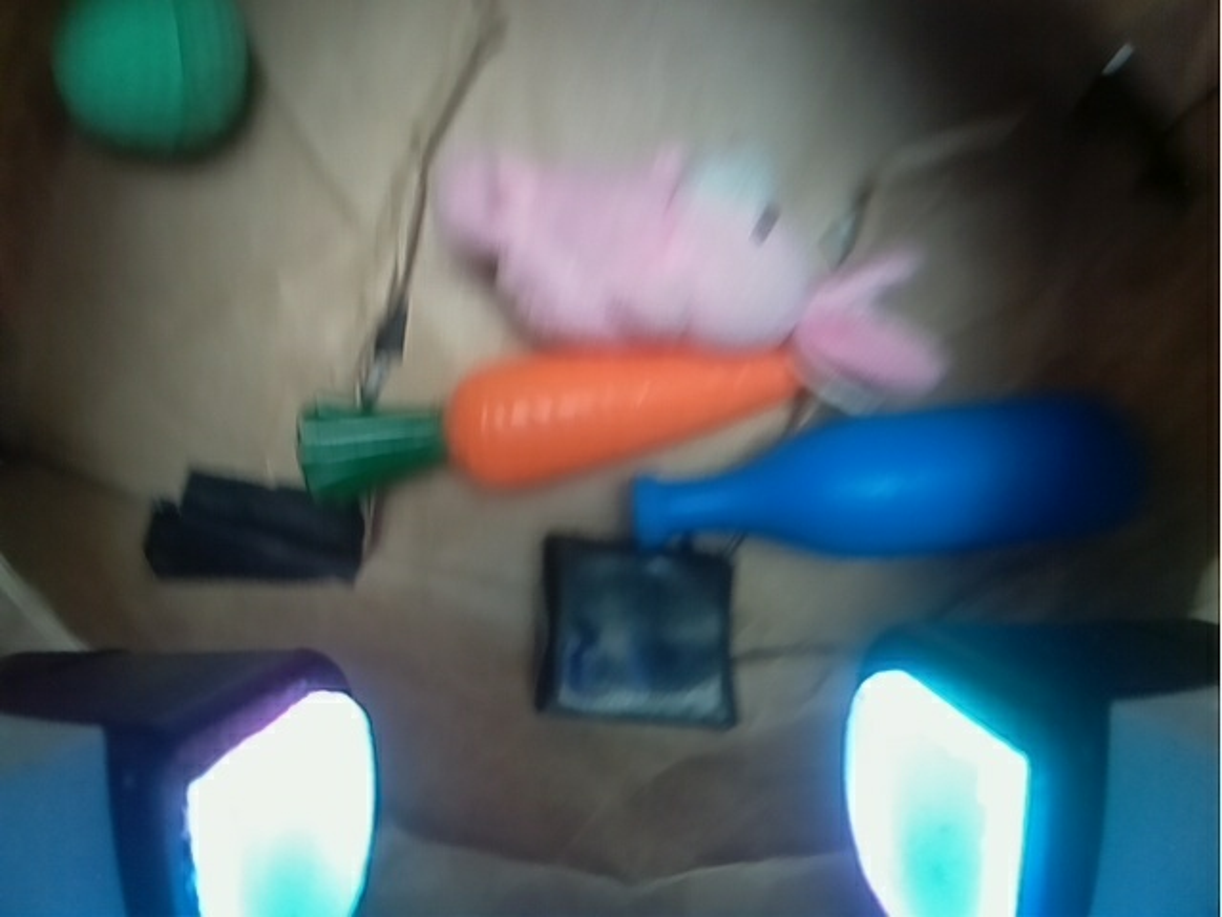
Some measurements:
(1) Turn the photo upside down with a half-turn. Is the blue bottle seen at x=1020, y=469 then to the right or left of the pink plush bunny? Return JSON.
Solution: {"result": "left"}
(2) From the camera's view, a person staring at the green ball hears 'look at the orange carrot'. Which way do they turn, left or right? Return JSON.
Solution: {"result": "right"}
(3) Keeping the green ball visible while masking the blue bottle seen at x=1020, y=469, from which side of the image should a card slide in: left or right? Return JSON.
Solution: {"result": "right"}
